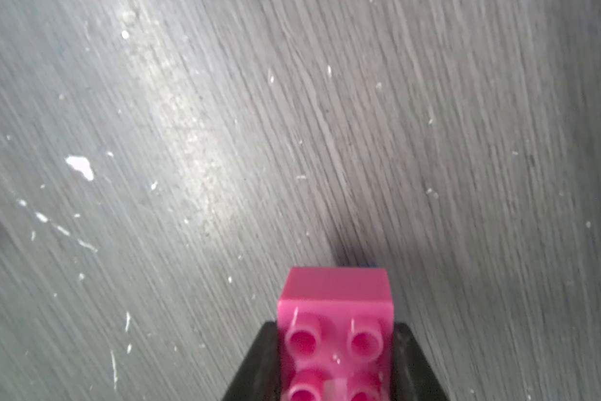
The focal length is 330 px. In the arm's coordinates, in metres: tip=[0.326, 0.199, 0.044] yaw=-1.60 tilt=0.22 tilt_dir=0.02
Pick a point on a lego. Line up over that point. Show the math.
Lego: at (336, 303)
Going straight down, the gripper lands at: (350, 338)
Offset right in the image ≈ -0.003 m
Offset up in the image ≈ 0.015 m
Image right, in the arm's axes = (cos(yaw), sin(yaw)) = (cos(-1.60), sin(-1.60)) = (-0.029, -1.000)
Image up, in the arm's axes = (-sin(yaw), cos(yaw)) = (1.000, -0.029)
Move = offset right × image right + offset up × image up = -0.003 × (-0.029, -1.000) + 0.015 × (1.000, -0.029) = (0.015, 0.003) m
Target = tip + move = (0.326, 0.199) + (0.015, 0.003) = (0.341, 0.202) m
Length of the move = √(0.015² + 0.003²) = 0.015 m
Lined up to begin with (within 0.02 m)? 0.015 < 0.02, so yes
